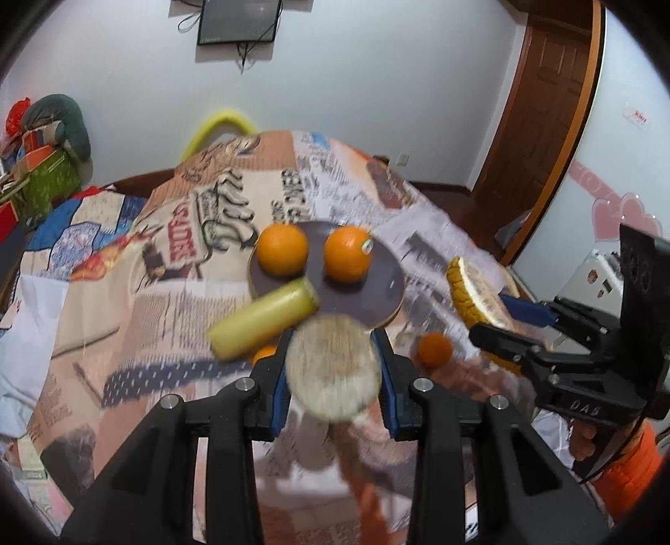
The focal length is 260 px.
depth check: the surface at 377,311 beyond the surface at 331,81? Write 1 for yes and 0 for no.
0
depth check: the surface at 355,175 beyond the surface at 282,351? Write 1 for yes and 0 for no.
1
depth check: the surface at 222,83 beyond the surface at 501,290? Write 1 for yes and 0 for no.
1
